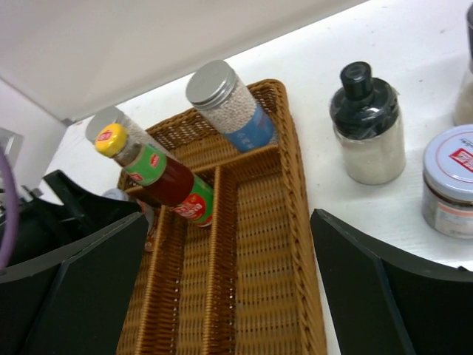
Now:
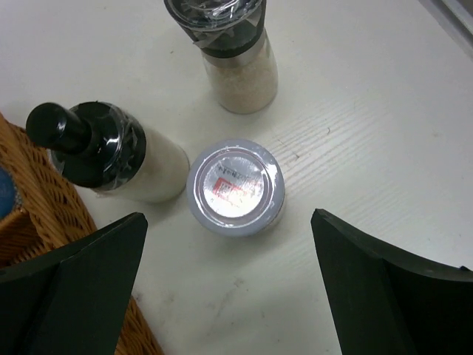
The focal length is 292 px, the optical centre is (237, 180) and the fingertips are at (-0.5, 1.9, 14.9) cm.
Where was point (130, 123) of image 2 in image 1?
[396, 97]
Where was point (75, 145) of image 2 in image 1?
[360, 94]
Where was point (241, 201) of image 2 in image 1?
out of view
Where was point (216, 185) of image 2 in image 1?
[456, 153]
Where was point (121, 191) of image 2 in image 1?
[359, 146]
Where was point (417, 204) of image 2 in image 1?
out of view
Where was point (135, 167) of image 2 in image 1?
[385, 128]
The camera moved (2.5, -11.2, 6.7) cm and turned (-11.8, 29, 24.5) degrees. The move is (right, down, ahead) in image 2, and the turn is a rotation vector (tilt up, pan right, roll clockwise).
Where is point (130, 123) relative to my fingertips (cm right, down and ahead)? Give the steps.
In image 1: (396, 97)
Lens distortion: small
Without the rotation = (396, 97) rotated by (11.8, -29, -24.5) degrees = (186, 11)
Disparity in y = 11 − 123 = -112 px
Pixels from centre = 11 − 180 = -169 px
Depth = (focal length × move down − pixels from centre × move ahead) ÷ disparity = (292 × (-11.2) − (-169) × 6.7) ÷ (-112) = (-3270.4 − (-1132.3)) ÷ (-112) = -2138.1 ÷ (-112) = 19.1 cm
Right of the camera = (x − centre x) × depth ÷ focal length = (130 − 237) × 19.1 ÷ 292 = -7.0 cm
Down from the camera = (y − centre y) × depth ÷ focal length = (123 − 180) × 19.1 ÷ 292 = -3.7 cm
Offset = (right, down, depth) − fingertips = (-7.0, -3.7, 19.1) − (-0.5, 1.9, 14.9) = (-6.5, -5.6, 4.2) cm
Would the fingertips close on that exact spot? no
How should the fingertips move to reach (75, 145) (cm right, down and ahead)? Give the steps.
In image 1: (360, 94)
Lens distortion: small
Without the rotation = (360, 94) rotated by (11.8, -29, -24.5) degrees = (152, 15)
Disparity in y = 15 − 145 = -130 px
Pixels from centre = 15 − 180 = -165 px
Depth = (focal length × move down − pixels from centre × move ahead) ÷ disparity = (292 × (-11.2) − (-165) × 6.7) ÷ (-130) = (-3270.4 − (-1105.5)) ÷ (-130) = -2164.9 ÷ (-130) = 16.7 cm
Right of the camera ≈ -9.5 cm
Down from the camera ≈ -2.0 cm
Offset = (right, down, depth) − fingertips = (-9.5, -2.0, 16.7) − (-0.5, 1.9, 14.9) = (-9.0, -3.9, 1.8) cm
Would the fingertips close on that exact spot? no
